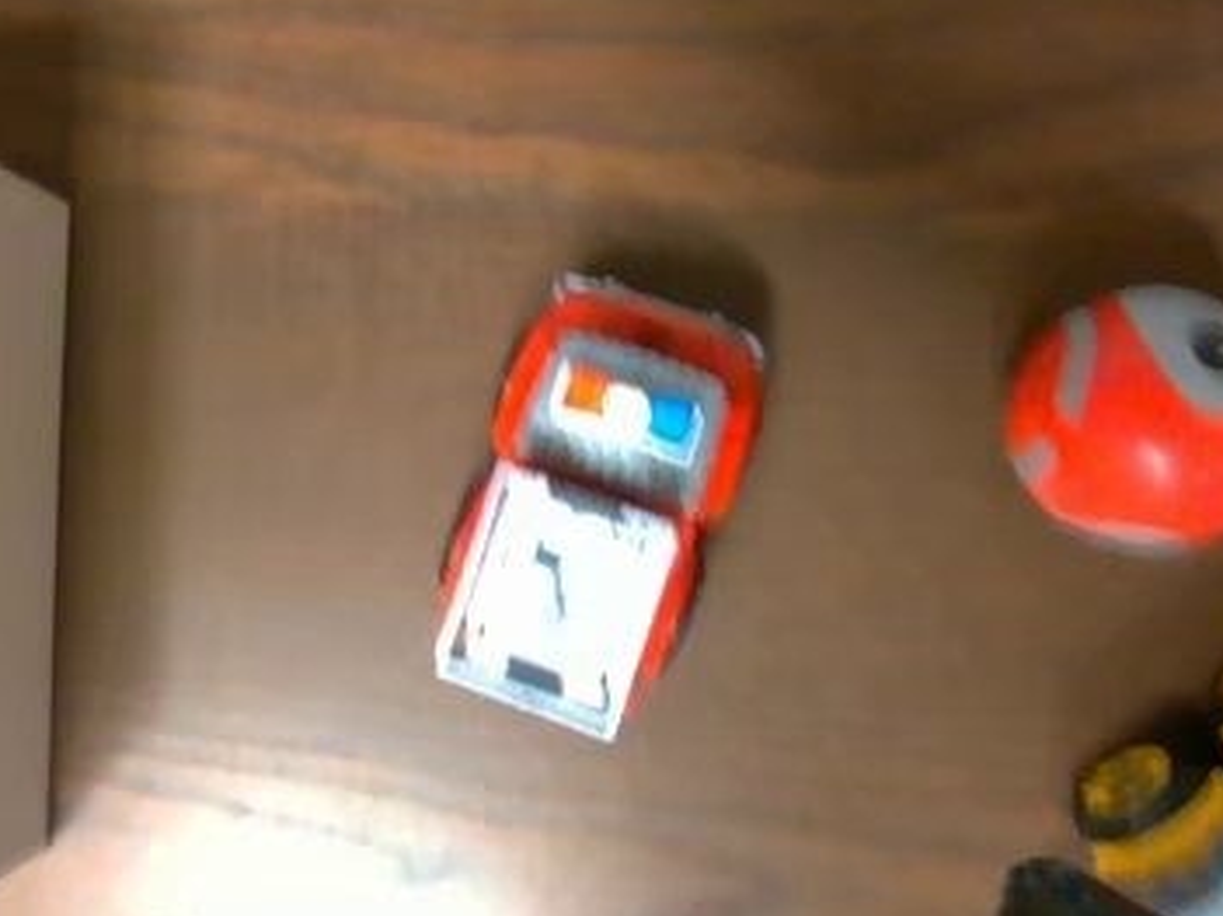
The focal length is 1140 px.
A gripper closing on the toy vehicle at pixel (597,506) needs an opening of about 46 mm.
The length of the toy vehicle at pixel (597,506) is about 98 mm.
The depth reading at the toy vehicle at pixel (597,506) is 229 mm.
